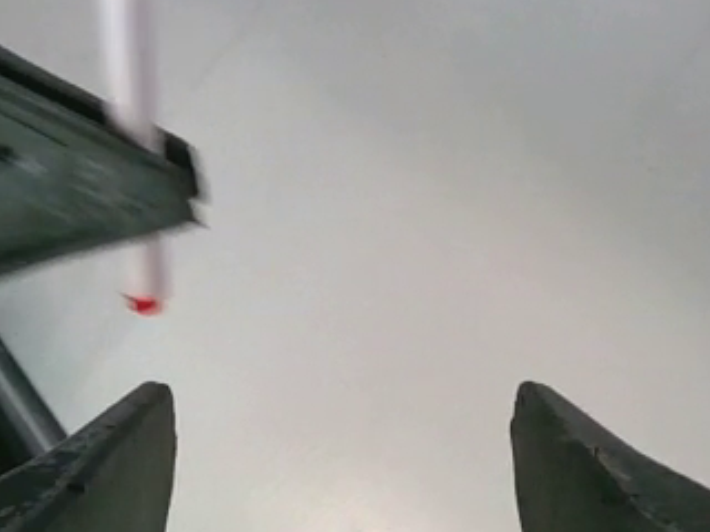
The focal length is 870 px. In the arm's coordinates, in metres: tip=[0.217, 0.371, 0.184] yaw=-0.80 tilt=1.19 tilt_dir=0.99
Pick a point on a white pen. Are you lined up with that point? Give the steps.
White pen: at (127, 36)
Spot straight below the gripper: (583, 450)
Error right in the picture ~ -0.036 m
Error up in the picture ~ 0.069 m
Picture right, in the arm's axes = (cos(yaw), sin(yaw)) = (cos(-0.80), sin(-0.80)) = (0.697, -0.717)
Picture up, in the arm's axes = (-sin(yaw), cos(yaw)) = (0.717, 0.697)
Move = error right * picture right + error up * picture up = -0.036 * (0.697, -0.717) + 0.069 * (0.717, 0.697) = (0.024, 0.074) m
Goal = tip + move = (0.217, 0.371) + (0.024, 0.074) = (0.241, 0.445) m
Length of the move = sqrt(0.024**2 + 0.074**2) = 0.078 m
Lined up (within 0.02 m)? 0.078 >= 0.02, so no
